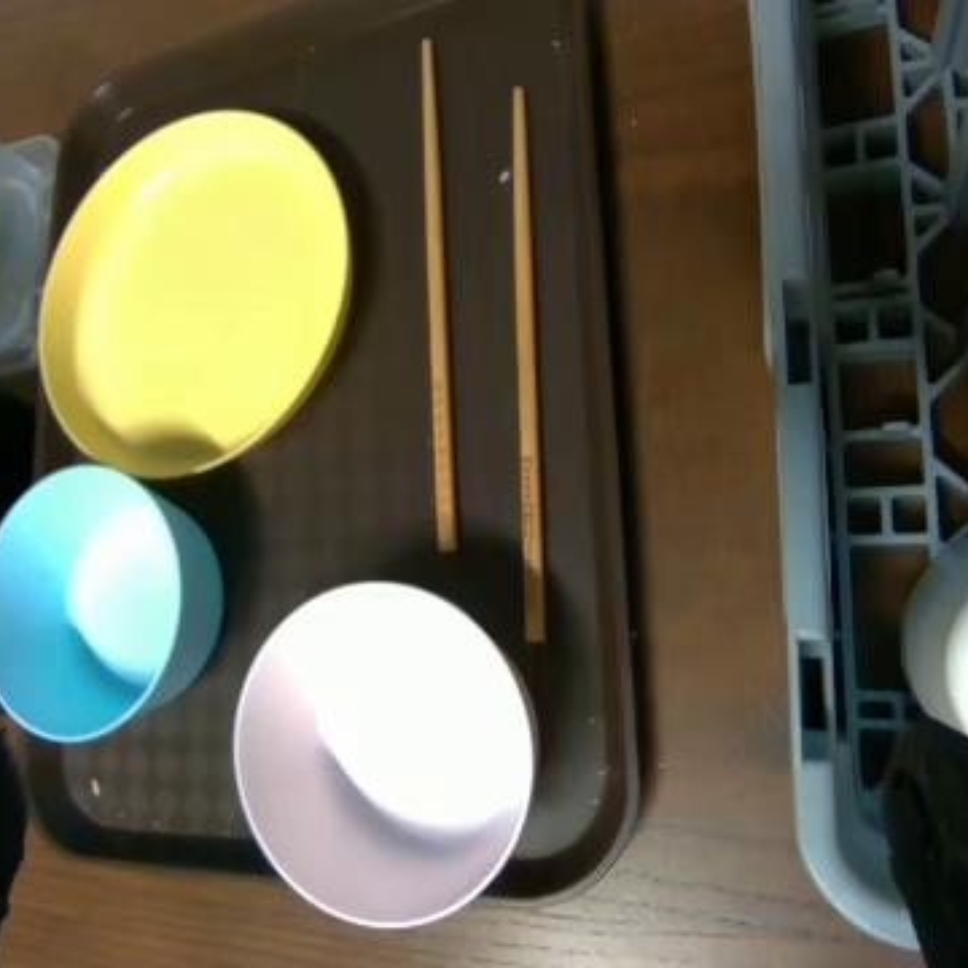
In the left-right direction, the light-blue bowl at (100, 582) is displaced from the claw by 16.7cm to the left.
With respect to the gripper tips, the lateral displacement of the brown tray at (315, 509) is 5.5cm to the left.
Moving straight along its axis, the tool tip reaches the level of the brown tray after 27.8cm.
Measured along the approach axis, the fingertips are short of the light-blue bowl by 29.6cm.
